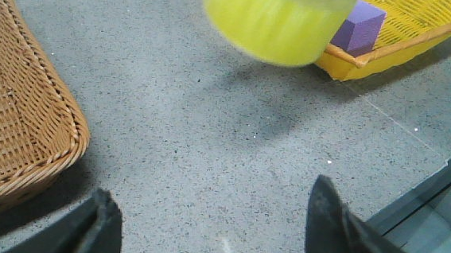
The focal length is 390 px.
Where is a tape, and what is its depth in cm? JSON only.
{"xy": [284, 26], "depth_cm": 26.3}
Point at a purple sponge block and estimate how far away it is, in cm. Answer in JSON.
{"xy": [357, 34], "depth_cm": 45.1}
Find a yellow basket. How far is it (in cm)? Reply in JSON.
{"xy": [429, 5], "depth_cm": 57.6}
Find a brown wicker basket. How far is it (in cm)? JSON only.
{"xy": [28, 132], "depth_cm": 37.9}
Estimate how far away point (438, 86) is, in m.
0.491
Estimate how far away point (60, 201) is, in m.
0.344
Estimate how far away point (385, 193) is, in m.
0.371
